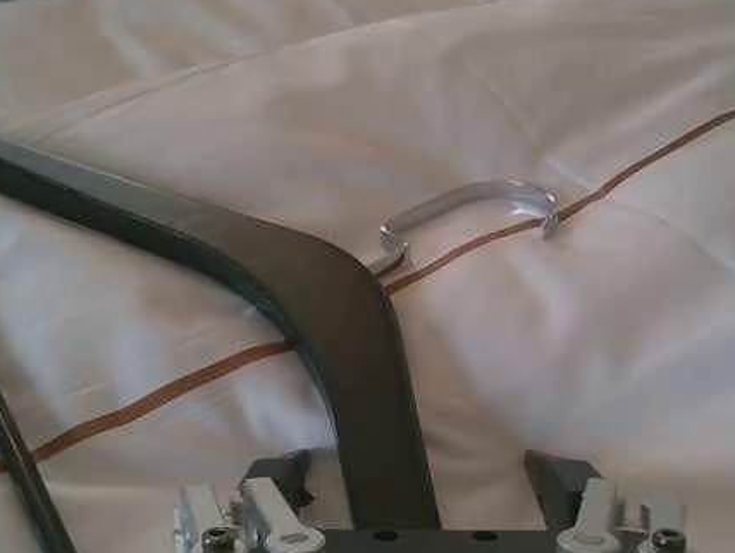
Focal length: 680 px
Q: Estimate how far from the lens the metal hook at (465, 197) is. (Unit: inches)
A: Approx. 11.8 inches.
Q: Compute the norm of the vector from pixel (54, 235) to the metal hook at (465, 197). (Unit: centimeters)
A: Approx. 17.4 centimeters.
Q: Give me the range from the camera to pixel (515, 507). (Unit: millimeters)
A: Approx. 203 millimeters.
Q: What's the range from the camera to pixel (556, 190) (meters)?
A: Approx. 0.301 meters.
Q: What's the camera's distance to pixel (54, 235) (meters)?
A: Approx. 0.281 meters.
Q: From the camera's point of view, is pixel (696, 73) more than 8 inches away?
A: Yes.
